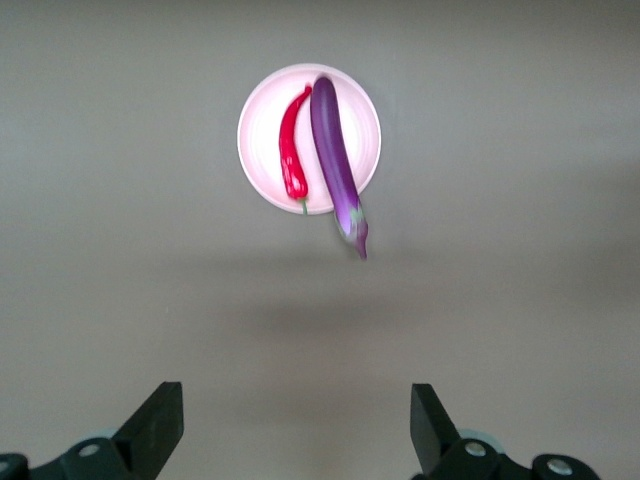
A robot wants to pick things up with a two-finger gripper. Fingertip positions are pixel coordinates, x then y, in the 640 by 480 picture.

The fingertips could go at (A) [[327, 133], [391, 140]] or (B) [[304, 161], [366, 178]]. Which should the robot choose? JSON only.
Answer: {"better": "B", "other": "finger_hits_object"}

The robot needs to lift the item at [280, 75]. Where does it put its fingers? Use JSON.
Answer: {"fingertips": [[310, 148], [352, 154]]}

